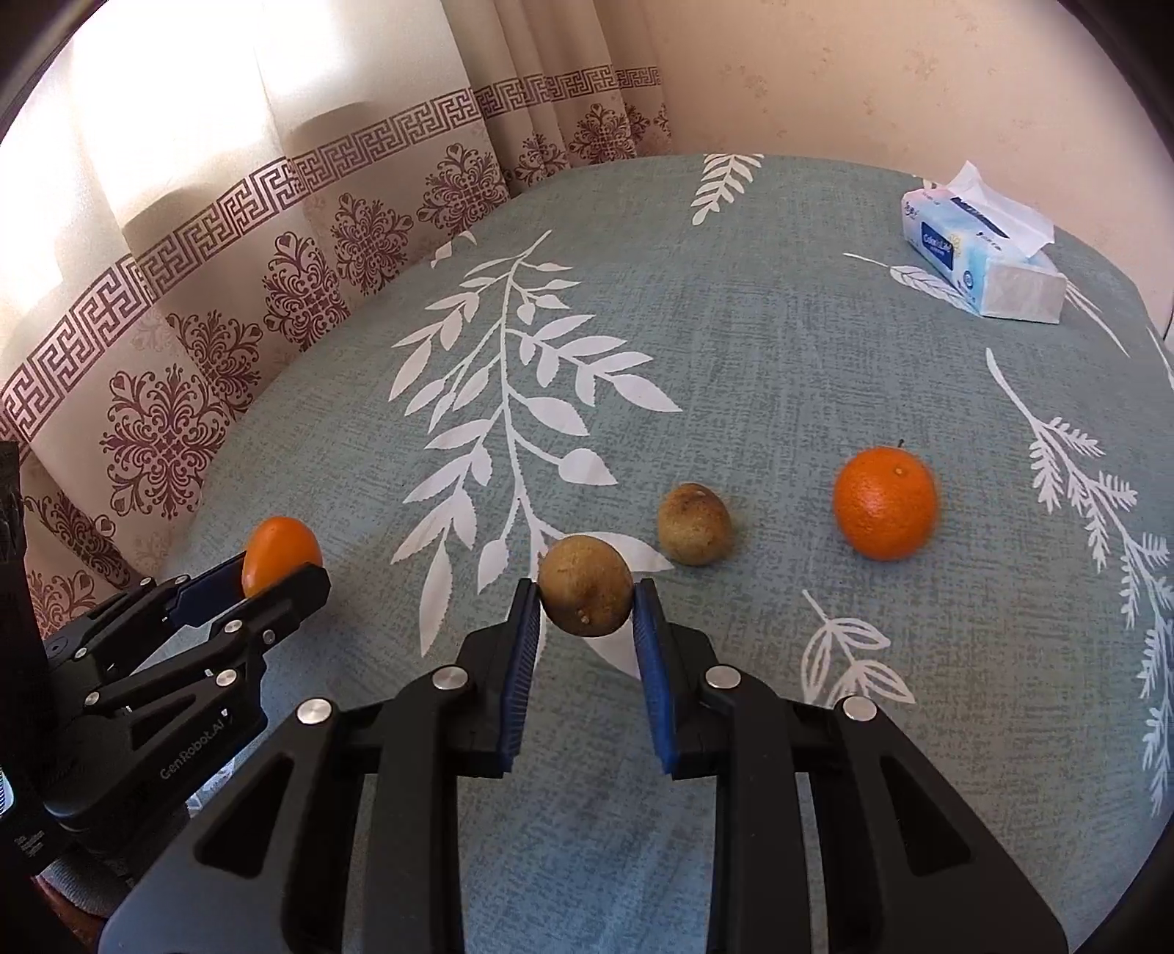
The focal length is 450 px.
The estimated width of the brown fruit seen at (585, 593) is 25 mm.
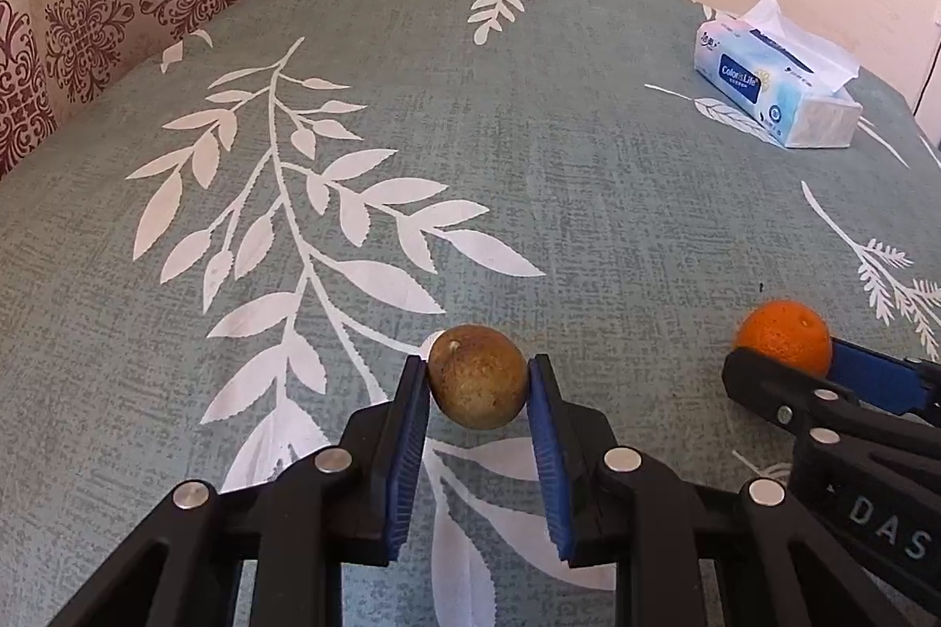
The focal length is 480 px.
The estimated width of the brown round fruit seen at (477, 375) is 24 mm.
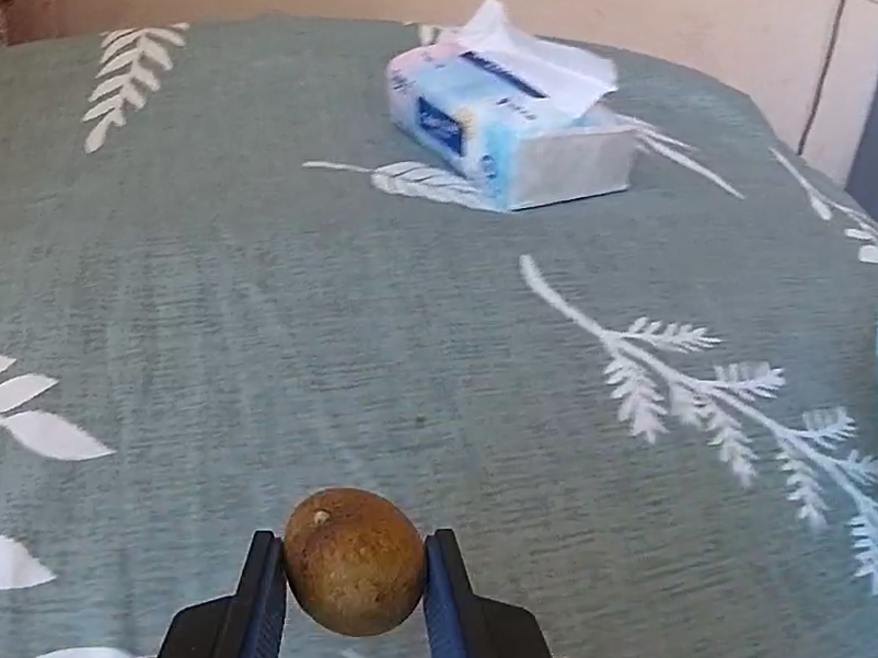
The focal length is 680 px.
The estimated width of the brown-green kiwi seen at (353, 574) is 24 mm.
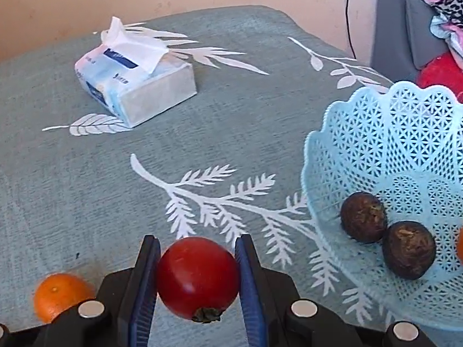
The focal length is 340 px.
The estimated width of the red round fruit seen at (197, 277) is 27 mm.
